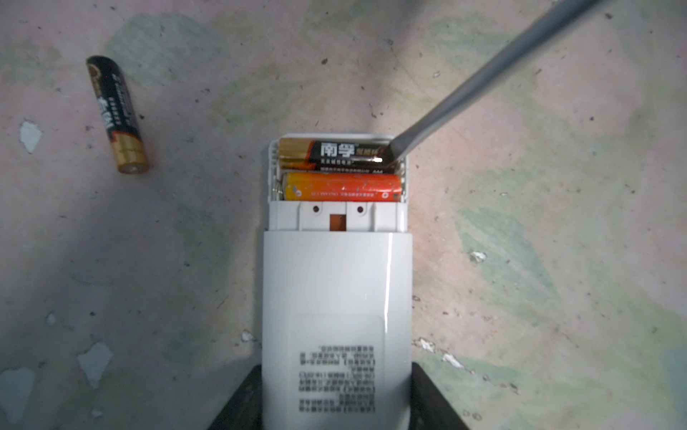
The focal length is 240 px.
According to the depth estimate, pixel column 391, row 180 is 8.6 cm from the camera.
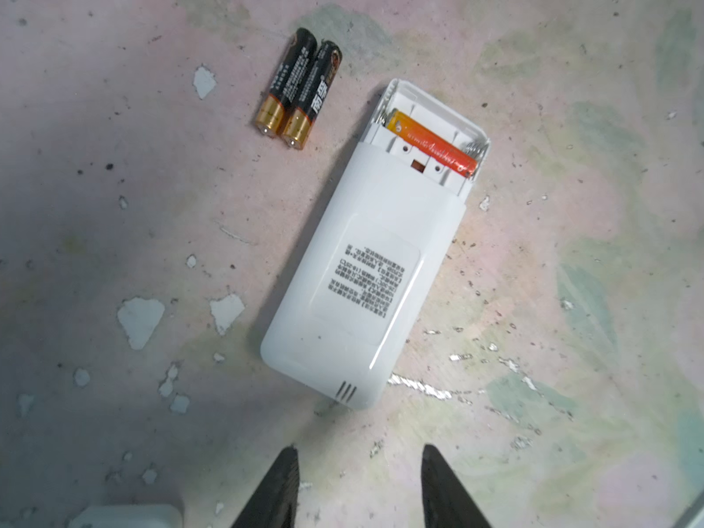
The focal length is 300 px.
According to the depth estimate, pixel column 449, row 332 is 13.8 cm from the camera.
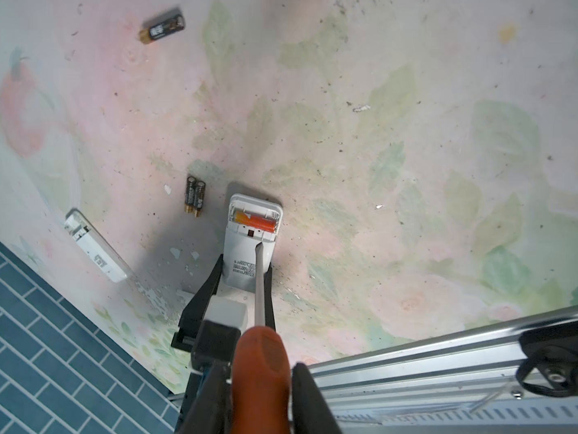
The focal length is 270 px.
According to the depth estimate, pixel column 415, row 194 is 23.4 cm from the camera.
